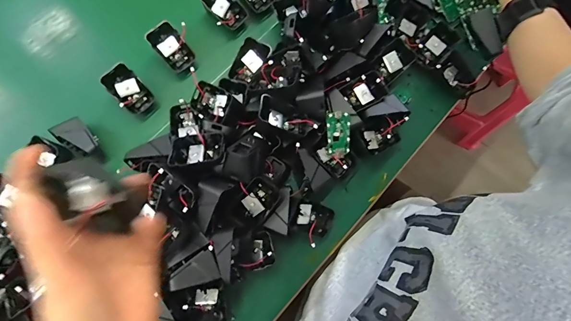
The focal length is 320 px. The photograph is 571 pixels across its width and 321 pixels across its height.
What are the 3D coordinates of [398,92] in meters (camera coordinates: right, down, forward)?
(0.180, -0.107, 0.510)

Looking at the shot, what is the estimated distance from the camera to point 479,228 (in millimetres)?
263

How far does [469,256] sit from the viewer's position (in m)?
0.25

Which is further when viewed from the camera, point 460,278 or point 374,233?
point 374,233

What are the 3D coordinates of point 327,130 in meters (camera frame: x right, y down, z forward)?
(0.058, -0.041, 0.443)

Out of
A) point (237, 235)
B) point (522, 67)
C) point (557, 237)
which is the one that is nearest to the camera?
point (557, 237)

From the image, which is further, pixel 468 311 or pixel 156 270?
pixel 156 270

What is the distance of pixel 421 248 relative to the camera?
0.938ft

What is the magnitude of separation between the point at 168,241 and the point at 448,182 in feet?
3.75

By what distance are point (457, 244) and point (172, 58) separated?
447mm

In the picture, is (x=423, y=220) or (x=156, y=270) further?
(x=423, y=220)

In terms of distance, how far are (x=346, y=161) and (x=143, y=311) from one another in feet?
1.05

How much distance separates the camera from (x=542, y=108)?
0.39m

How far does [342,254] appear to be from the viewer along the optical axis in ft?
1.51

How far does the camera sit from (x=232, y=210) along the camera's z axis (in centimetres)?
42.1

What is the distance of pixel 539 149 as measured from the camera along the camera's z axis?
40.1 centimetres

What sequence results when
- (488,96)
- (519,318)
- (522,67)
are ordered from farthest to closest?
(488,96) → (522,67) → (519,318)

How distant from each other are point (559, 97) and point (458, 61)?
0.15 meters

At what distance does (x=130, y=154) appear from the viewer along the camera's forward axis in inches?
16.58

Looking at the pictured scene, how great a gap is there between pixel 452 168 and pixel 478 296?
1135mm

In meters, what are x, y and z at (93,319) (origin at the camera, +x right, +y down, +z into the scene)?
(-0.120, 0.100, 0.202)

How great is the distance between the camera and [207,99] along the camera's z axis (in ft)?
1.47

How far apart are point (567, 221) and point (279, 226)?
283 millimetres
